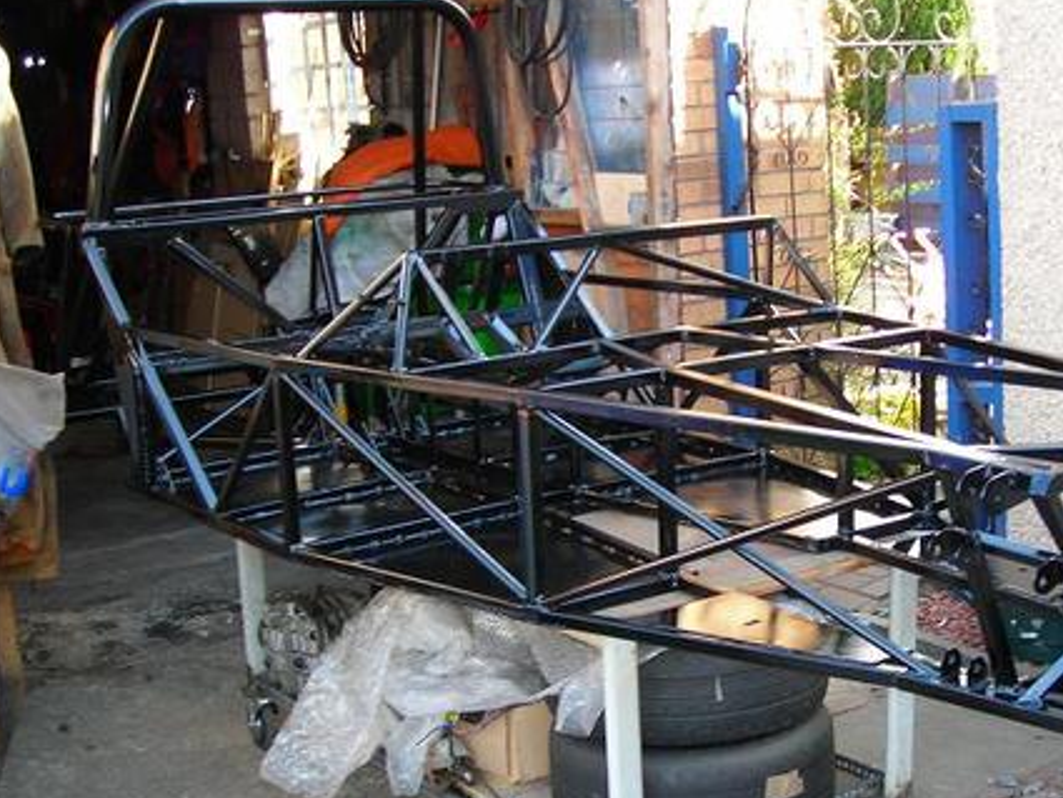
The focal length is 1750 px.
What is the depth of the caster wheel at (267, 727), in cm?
434.9
